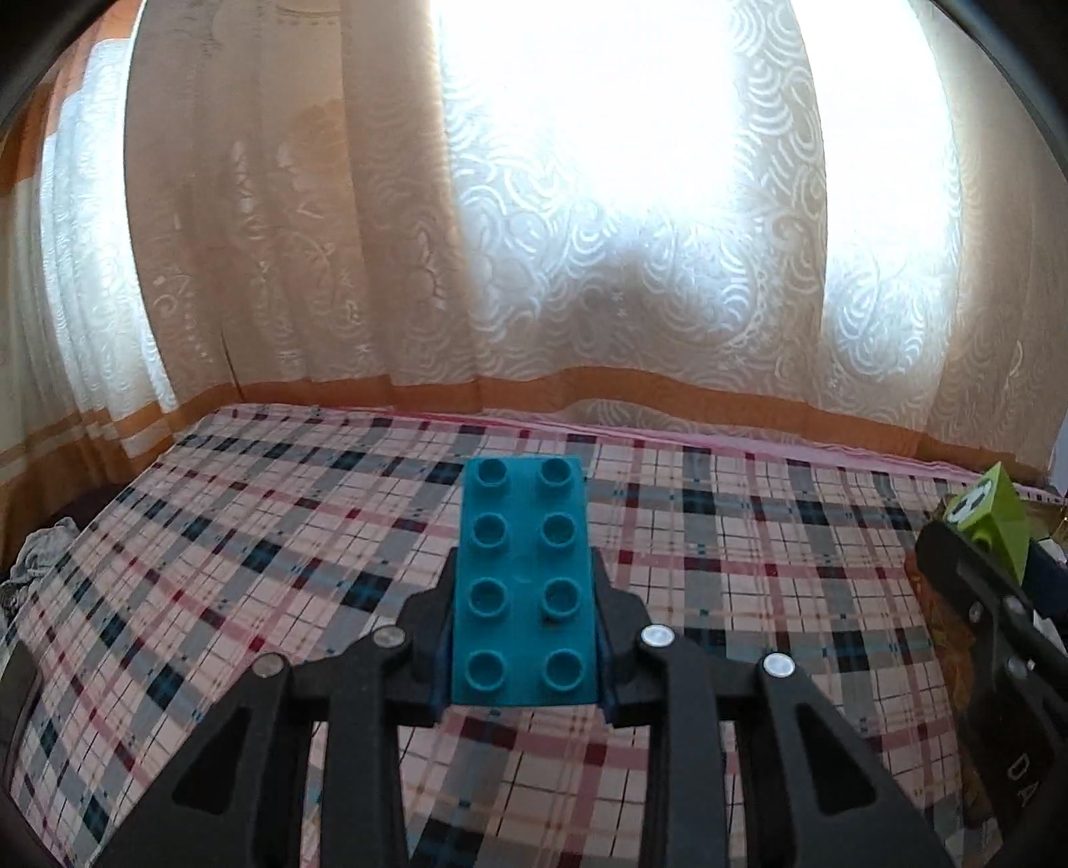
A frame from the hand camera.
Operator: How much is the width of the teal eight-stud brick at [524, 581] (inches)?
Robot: Close to 1.2 in.
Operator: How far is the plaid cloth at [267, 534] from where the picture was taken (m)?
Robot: The camera is 0.228 m from the plaid cloth at [267, 534].
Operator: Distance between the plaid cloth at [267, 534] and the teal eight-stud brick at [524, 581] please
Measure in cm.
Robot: Close to 22.0 cm.
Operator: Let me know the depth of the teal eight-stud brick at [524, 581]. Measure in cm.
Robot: The camera is 8.8 cm from the teal eight-stud brick at [524, 581].
